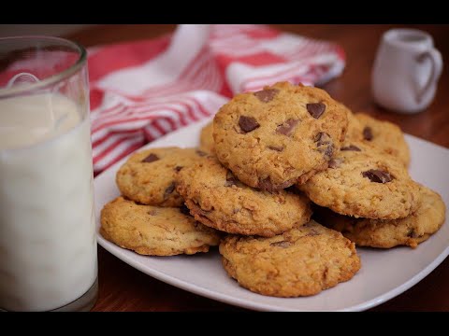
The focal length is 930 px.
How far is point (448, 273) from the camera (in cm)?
55.8
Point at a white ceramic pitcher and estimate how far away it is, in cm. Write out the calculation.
Location: (406, 71)
Edges: (401, 112), (411, 29)
Span in the image = sqrt((411 - 401)**2 + (112 - 29)**2) = 84 px
Actual span ~ 6.7 cm
Depth = focal length * actual span / span in the image = 930 * 6.7 / 84 = 74.2 cm
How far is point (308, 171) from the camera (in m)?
0.537
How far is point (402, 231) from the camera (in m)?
0.551
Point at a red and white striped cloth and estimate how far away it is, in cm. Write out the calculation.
Location: (191, 78)
Edges: (92, 108), (339, 47)
Span in the image = sqrt((339 - 92)**2 + (108 - 47)**2) = 254 px
Actual span ~ 21.8 cm
Depth = focal length * actual span / span in the image = 930 * 21.8 / 254 = 79.8 cm
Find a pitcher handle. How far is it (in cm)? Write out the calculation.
Location: (433, 70)
Edges: (419, 103), (435, 49)
Span in the image = sqrt((435 - 419)**2 + (103 - 49)**2) = 56 px
Actual span ~ 4.5 cm
Depth = focal length * actual span / span in the image = 930 * 4.5 / 56 = 74.7 cm
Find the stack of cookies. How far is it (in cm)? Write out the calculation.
Location: (275, 191)
Edges: (104, 208), (432, 191)
Span in the image = sqrt((432 - 104)**2 + (208 - 191)**2) = 328 px
Actual span ~ 19.3 cm
Depth = focal length * actual span / span in the image = 930 * 19.3 / 328 = 54.7 cm
